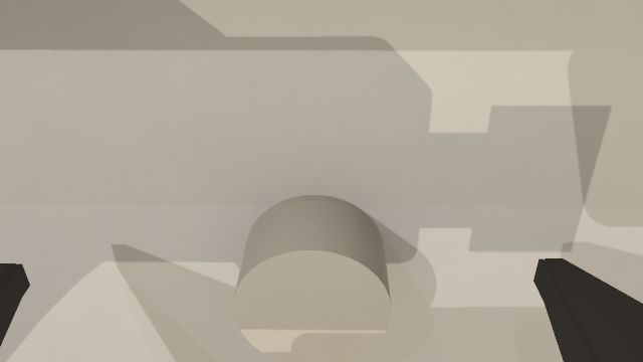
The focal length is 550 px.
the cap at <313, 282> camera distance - 11.8 centimeters
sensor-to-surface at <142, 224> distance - 13.7 centimeters
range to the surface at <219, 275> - 14.5 centimeters
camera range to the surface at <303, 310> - 12.2 centimeters
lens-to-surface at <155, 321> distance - 15.5 centimeters
